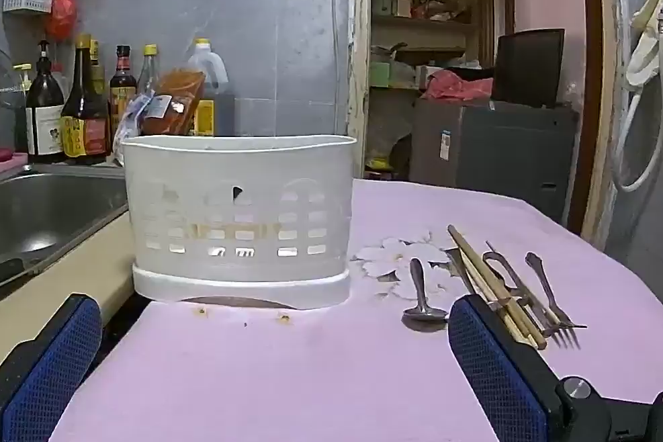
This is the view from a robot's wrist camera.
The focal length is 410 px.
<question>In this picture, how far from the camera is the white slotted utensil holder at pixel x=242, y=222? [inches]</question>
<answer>About 11.8 inches</answer>
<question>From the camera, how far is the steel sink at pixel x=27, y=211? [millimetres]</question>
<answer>About 698 millimetres</answer>
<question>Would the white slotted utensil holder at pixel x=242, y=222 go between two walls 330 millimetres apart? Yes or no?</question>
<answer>Yes</answer>
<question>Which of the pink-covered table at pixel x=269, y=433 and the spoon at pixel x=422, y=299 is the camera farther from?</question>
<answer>The spoon</answer>
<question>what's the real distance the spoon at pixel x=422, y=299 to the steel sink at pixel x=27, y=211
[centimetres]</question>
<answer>About 70.9 centimetres</answer>
